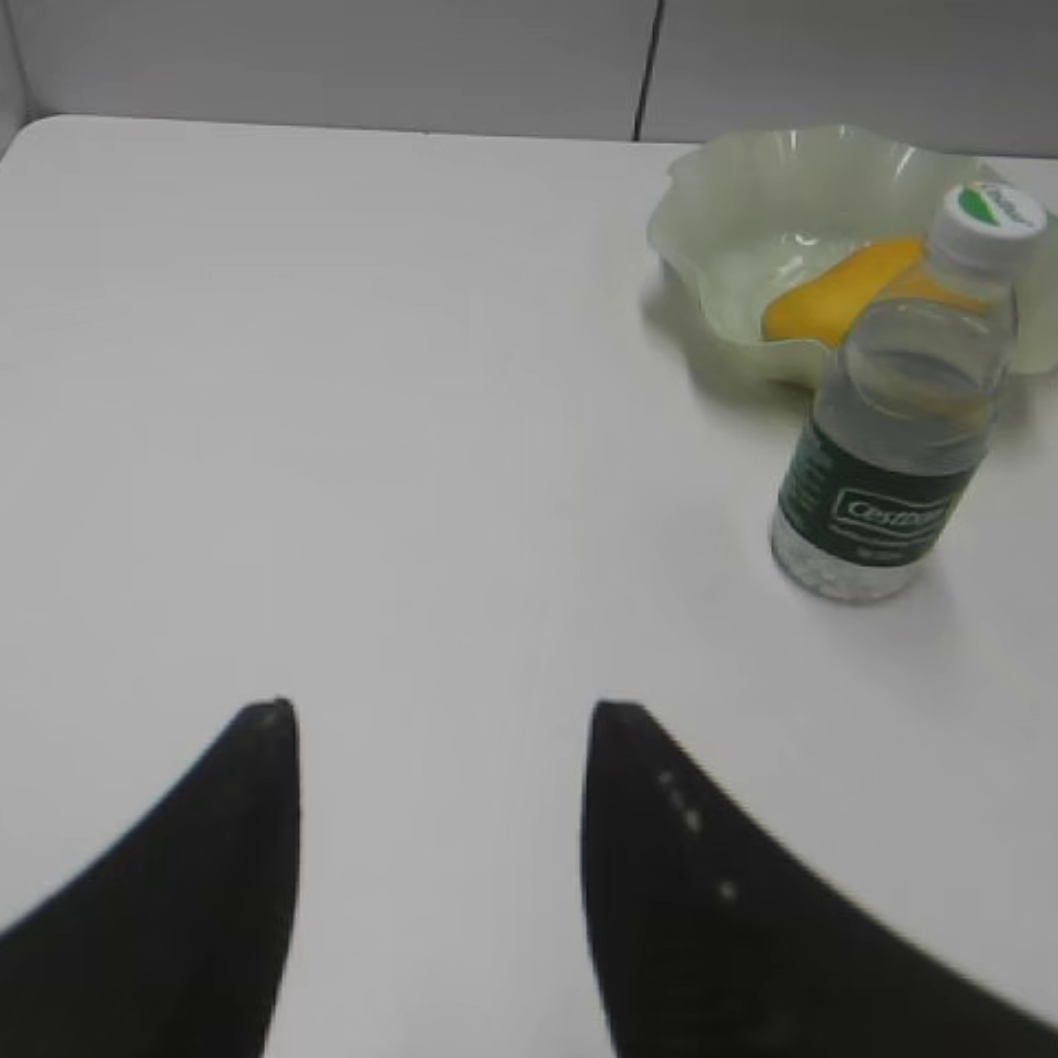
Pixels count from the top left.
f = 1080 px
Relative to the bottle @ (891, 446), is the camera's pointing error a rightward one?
no
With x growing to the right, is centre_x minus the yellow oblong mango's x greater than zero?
no
